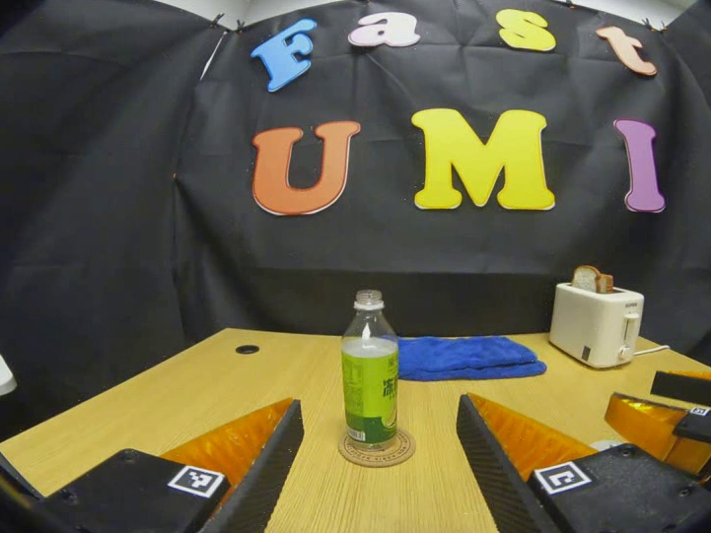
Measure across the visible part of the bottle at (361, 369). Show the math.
Physical size: about 5.2 cm
Edge pixels: (342, 369), (397, 369)
Size in the image = 397 - 342 = 55 px
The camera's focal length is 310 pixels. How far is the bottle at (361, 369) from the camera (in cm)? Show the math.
Distance from the camera = focal length * physical size / size in the image = 310 * 5.2 / 55 = 29.3 cm
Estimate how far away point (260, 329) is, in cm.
78.9
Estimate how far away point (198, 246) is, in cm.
78.8
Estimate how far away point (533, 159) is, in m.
0.66
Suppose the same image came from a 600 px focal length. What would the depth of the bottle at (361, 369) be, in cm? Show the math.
Distance from the camera = focal length * physical size / size in the image = 600 * 5.2 / 55 = 56.7 cm
